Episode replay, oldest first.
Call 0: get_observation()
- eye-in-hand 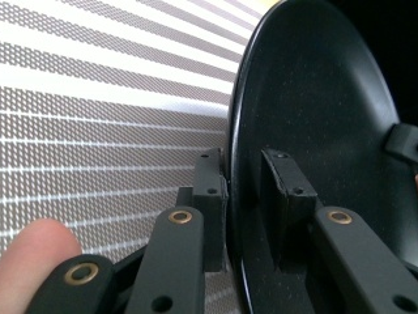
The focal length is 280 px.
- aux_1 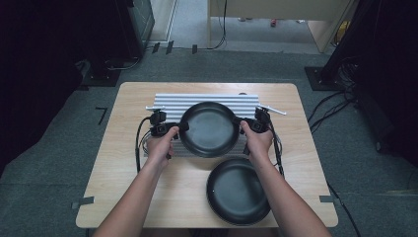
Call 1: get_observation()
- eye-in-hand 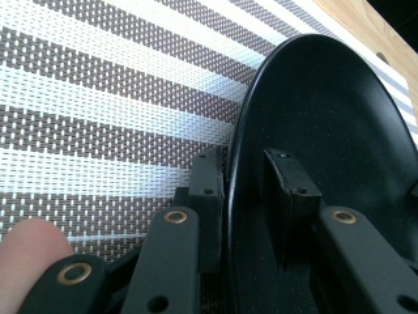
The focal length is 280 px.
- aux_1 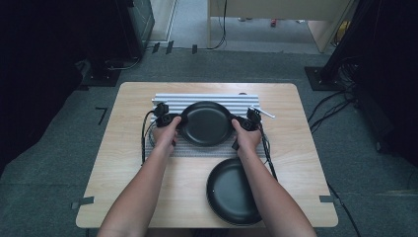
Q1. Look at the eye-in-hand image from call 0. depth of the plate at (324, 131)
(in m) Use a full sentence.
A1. The plate at (324, 131) appears at a camera distance of 0.175 m.

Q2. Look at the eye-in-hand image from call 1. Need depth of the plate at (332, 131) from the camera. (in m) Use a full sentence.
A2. The distance from the camera to the plate at (332, 131) is 0.168 m.

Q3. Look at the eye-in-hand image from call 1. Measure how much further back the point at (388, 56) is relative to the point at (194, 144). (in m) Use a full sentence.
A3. The range offset of the point at (388, 56) beyond the point at (194, 144) is 0.198 m.

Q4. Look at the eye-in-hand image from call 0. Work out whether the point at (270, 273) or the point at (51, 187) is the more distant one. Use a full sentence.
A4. Comparing the point at (270, 273) with the point at (51, 187), the object at greater depth is the point at (51, 187).

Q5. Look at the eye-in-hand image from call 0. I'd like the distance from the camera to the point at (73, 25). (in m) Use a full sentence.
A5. Judging by eye, the point at (73, 25) is 0.157 m from the camera.

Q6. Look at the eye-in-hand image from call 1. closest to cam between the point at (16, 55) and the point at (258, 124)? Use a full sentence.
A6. Comparing how far the point at (16, 55) and the point at (258, 124) are from the camera, the nearer is the point at (16, 55).

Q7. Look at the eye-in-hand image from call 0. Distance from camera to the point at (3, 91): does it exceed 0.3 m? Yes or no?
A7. No

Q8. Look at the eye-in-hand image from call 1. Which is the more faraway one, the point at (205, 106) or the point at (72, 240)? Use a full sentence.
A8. Given the point at (205, 106) and the point at (72, 240), the farther one from the lens is the point at (205, 106).

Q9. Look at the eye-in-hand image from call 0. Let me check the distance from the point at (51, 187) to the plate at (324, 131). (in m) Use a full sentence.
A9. Between the point at (51, 187) and the plate at (324, 131), the distance is 0.153 m.

